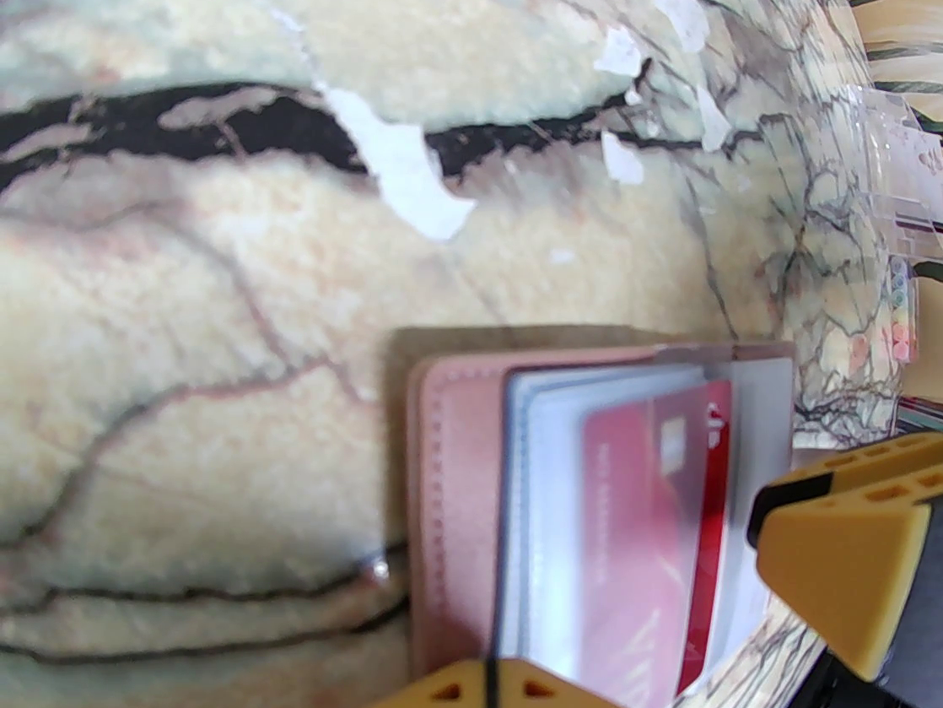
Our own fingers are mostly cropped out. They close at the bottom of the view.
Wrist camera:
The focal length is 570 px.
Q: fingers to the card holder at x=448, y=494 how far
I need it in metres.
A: approximately 0.034 metres
